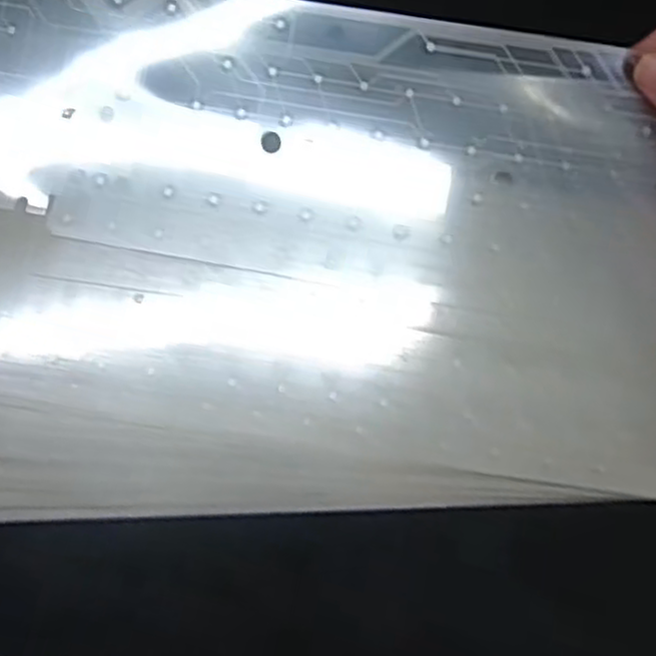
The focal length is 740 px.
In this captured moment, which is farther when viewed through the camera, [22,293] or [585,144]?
[585,144]

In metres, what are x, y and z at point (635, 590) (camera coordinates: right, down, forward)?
(0.105, 0.089, 0.292)

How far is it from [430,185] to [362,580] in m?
0.148

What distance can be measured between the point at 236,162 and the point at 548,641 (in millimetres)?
205

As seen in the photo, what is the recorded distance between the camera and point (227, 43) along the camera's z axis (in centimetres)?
28.7

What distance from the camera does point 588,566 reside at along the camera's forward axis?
28.8 cm

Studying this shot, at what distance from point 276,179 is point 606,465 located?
0.159 meters

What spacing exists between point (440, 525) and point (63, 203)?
18.7 centimetres

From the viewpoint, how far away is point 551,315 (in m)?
0.296

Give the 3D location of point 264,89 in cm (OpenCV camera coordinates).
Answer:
(-2.5, -9.8, 29.2)

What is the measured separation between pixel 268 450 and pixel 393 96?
146mm

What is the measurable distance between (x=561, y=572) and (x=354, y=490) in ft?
0.249

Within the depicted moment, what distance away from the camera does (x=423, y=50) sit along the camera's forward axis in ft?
0.956

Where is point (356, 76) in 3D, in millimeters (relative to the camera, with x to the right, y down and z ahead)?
(12, -102, 292)

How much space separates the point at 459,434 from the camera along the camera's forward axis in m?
0.287

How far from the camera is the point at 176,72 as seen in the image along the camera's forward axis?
288 mm

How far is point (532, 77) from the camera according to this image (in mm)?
295

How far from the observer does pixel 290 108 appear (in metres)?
0.293

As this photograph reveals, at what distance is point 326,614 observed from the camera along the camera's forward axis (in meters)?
0.280
